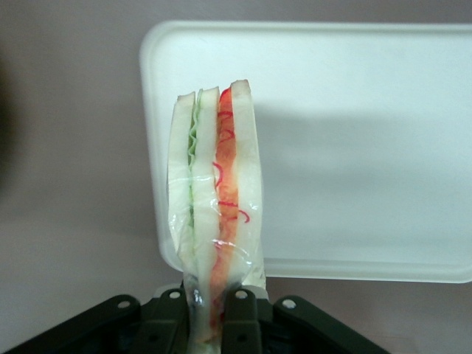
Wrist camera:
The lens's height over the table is 11.0 in.
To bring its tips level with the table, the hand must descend 5.9 in.
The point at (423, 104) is 0.0 in above the table.
